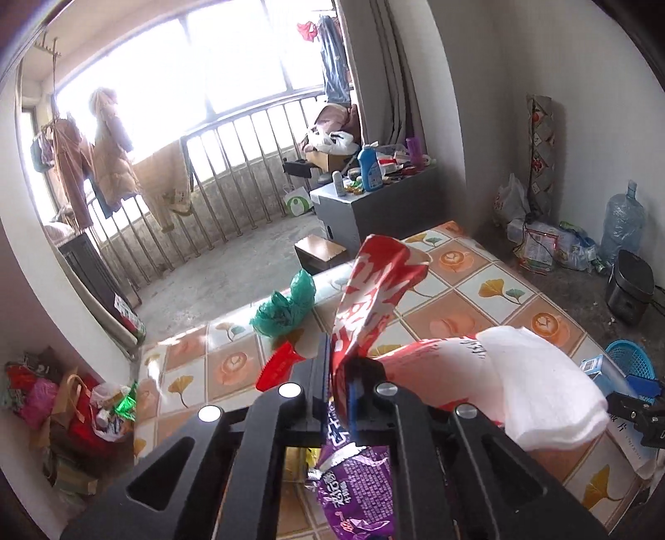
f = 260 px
**Camera-wise, the point at (152, 413) or the point at (365, 176), which is closer?**
the point at (152, 413)

**Camera-wise, the point at (317, 268) or the point at (164, 308), which is closer?**
the point at (317, 268)

**Camera-wise, the point at (129, 347) or the point at (312, 150), which is closer?**
the point at (129, 347)

**How far is the point at (344, 149) from me, looking through this camera?**
135cm

**Estimate the distance that separates the point at (365, 176) and the point at (344, 149).**
51cm

**Length of the straight line joining the point at (312, 150) and the point at (317, 268)?**
84cm

